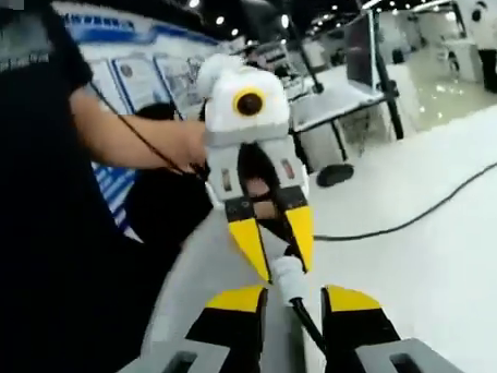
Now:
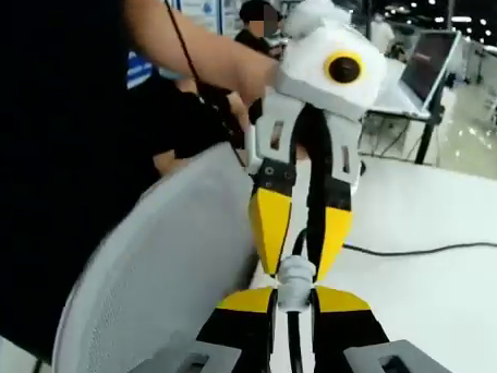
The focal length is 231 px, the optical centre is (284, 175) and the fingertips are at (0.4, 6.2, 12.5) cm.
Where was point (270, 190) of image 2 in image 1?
[236, 220]
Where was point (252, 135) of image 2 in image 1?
[209, 189]
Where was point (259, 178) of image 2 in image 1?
[229, 218]
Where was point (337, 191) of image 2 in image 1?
[291, 196]
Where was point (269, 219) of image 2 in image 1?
[245, 241]
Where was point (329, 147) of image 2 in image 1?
[272, 167]
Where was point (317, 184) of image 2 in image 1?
[275, 199]
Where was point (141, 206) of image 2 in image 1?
[170, 283]
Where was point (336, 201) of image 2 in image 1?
[295, 203]
